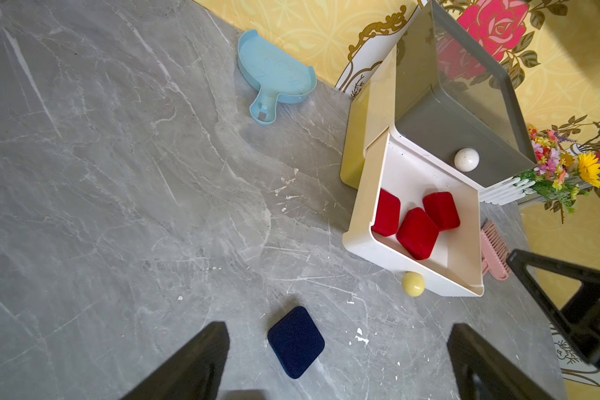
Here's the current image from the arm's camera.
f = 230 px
- forward gap from the jaw tips along the approach axis to the pale yellow knob: 0.156 metres
- sideways alignment to the pale yellow knob: 0.097 metres to the right
